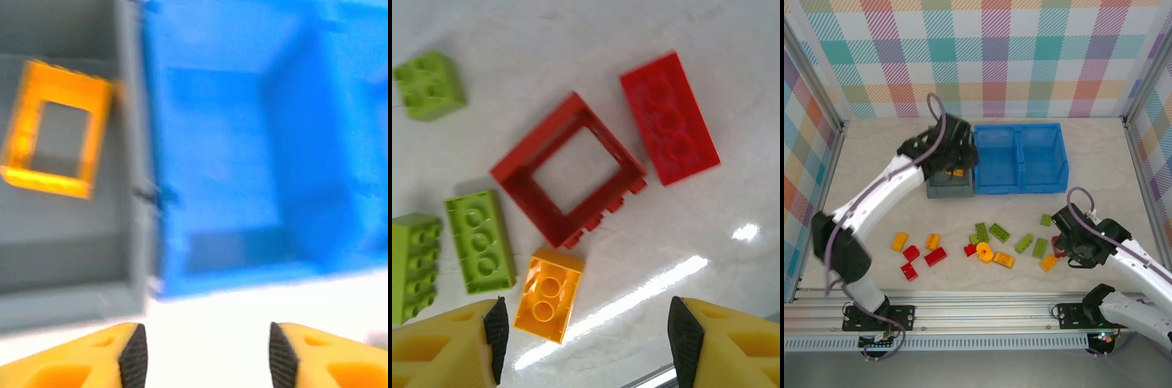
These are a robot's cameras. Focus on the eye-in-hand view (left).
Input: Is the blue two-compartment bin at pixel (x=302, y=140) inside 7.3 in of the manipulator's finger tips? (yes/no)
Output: No.
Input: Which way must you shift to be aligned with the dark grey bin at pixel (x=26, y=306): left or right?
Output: left
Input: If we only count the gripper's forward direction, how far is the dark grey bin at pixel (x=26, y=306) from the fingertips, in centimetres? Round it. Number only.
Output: 11
